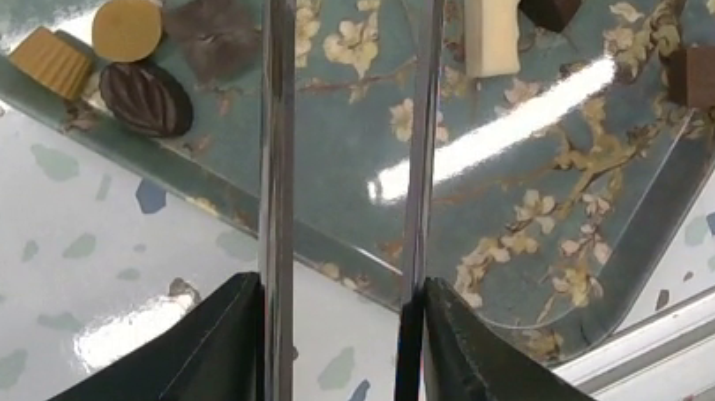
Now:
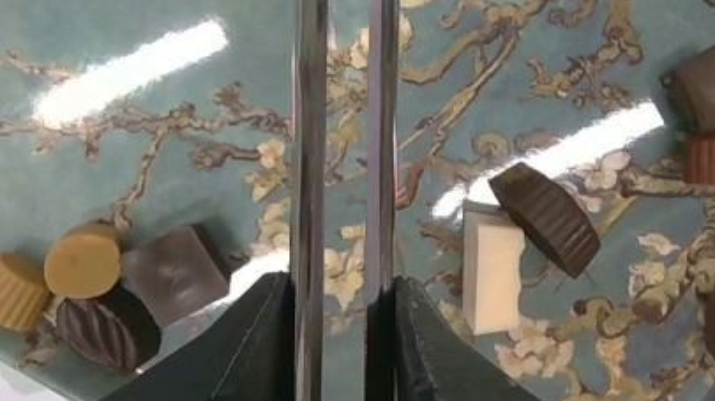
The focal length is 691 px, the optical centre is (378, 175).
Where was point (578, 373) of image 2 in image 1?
[566, 132]
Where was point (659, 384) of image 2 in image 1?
[634, 140]
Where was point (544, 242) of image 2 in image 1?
out of view
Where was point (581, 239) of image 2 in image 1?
out of view
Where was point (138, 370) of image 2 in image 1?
[175, 137]
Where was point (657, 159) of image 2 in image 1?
out of view
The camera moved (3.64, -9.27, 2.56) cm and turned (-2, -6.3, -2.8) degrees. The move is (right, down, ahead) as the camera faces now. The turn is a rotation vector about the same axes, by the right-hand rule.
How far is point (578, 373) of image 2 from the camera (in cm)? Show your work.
In image 1: (566, 132)
Lens distortion: small
With the camera's turn undone = (566, 132) rotated by (2, 6.3, 2.8) degrees = (654, 117)
Shift in y = 117 - 373 = -256 px
Pixels from centre = 117 - 175 = -58 px
Depth = (focal length × move down - pixels from centre × move ahead) / shift = (691 × (-9.27) - (-58) × 2.56) / (-256) = (-6405.57 - (-148.48)) / (-256) = -6257.09 / (-256) = 24.4 cm
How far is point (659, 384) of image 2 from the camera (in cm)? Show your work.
In image 1: (634, 140)
Lens distortion: small
With the camera's turn undone = (634, 140) rotated by (2, 6.3, 2.8) degrees = (727, 129)
Shift in y = 129 - 384 = -255 px
Pixels from centre = 129 - 175 = -46 px
Depth = (focal length × move down - pixels from centre × move ahead) / shift = (691 × (-9.27) - (-46) × 2.56) / (-255) = (-6405.57 - (-117.76)) / (-255) = -6287.81 / (-255) = 24.7 cm
